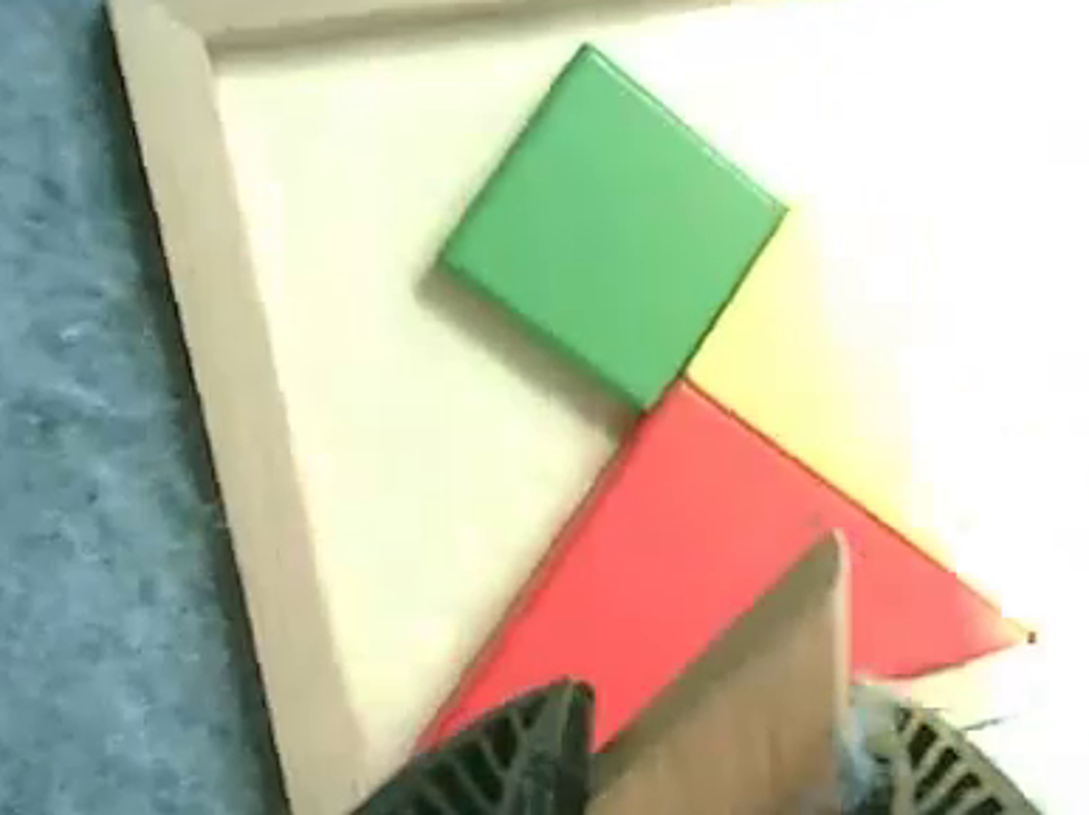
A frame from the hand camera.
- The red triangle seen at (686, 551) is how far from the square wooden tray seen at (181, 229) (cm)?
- Estimated: 7.8 centimeters.
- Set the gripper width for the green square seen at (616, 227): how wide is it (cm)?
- Looks like 3.6 centimeters.
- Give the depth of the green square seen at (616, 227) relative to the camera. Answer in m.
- Approximately 0.172 meters.
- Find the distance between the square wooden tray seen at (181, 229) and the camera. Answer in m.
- 0.162 meters.
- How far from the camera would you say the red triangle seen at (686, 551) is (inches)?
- 7.0 inches, roughly.
